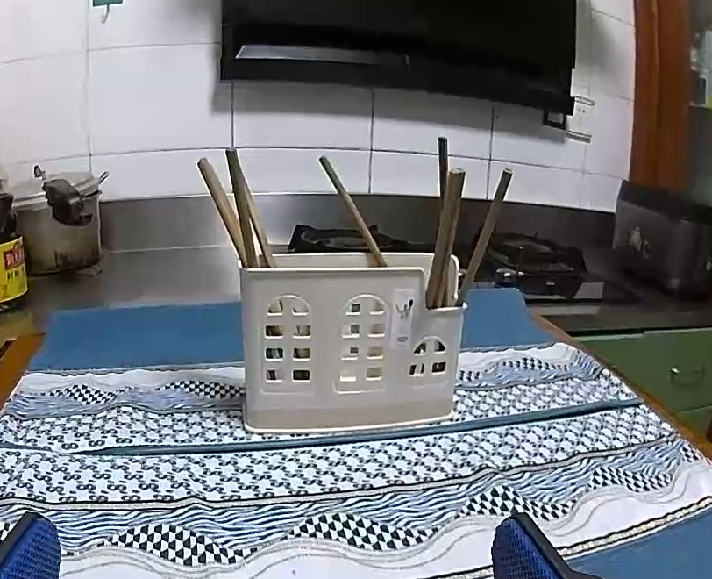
Does the spot at (395, 223) appear closer to the camera than the white plastic utensil holder seen at (351, 357) in this picture? (yes/no)

No.

